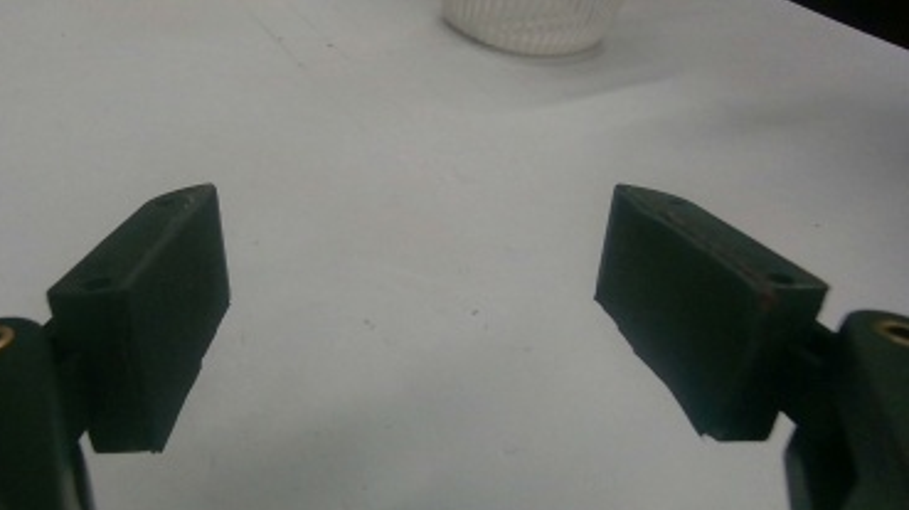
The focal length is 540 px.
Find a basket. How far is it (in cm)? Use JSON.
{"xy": [535, 6], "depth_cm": 32.7}
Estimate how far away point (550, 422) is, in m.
0.171
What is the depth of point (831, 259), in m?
0.253
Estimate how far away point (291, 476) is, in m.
0.147
